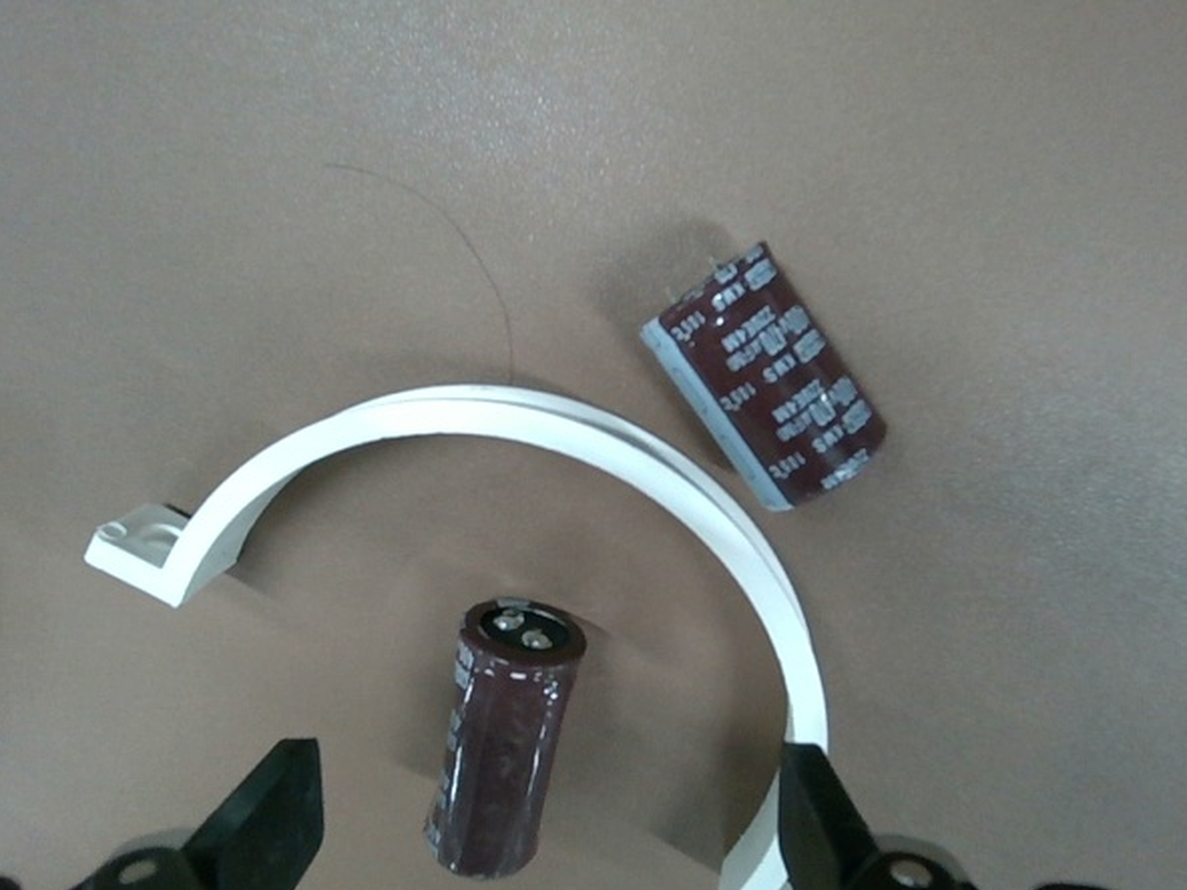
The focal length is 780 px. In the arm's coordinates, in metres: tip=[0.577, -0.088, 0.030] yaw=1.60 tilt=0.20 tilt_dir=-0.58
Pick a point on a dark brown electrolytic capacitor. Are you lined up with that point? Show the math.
Dark brown electrolytic capacitor: pixel (505, 740)
Where the gripper would land: (562, 741)
Error right in the picture: about -0.013 m
Error up in the picture: about 0.003 m
Picture right, in the arm's axes = (cos(yaw), sin(yaw)) = (cos(1.60), sin(1.60)) = (-0.029, 1.000)
Picture up, in the arm's axes = (-sin(yaw), cos(yaw)) = (-1.000, -0.029)
Move = error right * picture right + error up * picture up = -0.013 * (-0.029, 1.000) + 0.003 * (-1.000, -0.029) = (-0.003, -0.013) m
Goal = tip + move = (0.577, -0.088) + (-0.003, -0.013) = (0.574, -0.101) m
Length of the move = sqrt((-0.003)^2 + (-0.013)^2) = 0.013 m
Lined up (within 0.02 m)? 0.013 < 0.02, so yes
